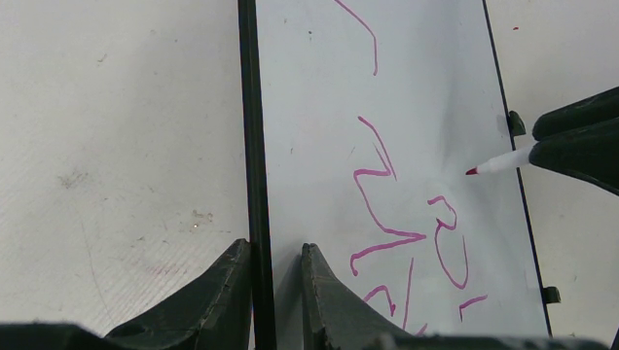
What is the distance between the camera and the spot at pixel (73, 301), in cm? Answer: 28 cm
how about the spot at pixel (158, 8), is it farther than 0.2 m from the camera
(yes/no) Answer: yes
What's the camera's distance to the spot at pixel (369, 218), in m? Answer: 0.18 m
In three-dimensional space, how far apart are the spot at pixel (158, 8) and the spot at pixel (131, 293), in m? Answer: 0.24 m
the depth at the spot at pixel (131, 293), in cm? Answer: 29 cm
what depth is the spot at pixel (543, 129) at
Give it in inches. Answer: 8 in
